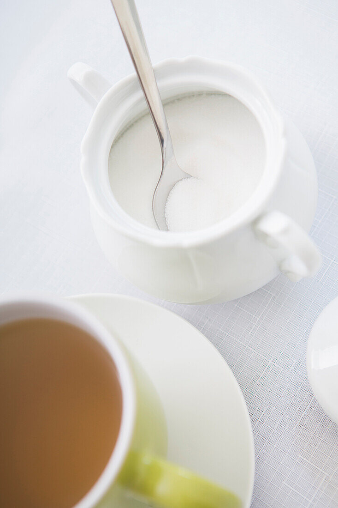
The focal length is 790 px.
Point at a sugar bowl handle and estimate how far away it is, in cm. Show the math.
Position in the image: (288, 244)
Edge pixels: (263, 214), (313, 275)
Size in pixels = sqrt((313 - 263)**2 + (275 - 214)**2) = 79 px
Real size ~ 3.5 cm
Depth = focal length * real size / size in pixels = 790 * 3.5 / 79 = 35.0 cm
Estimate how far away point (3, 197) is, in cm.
49.5
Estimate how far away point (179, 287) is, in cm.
38.7
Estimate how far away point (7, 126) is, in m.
0.512
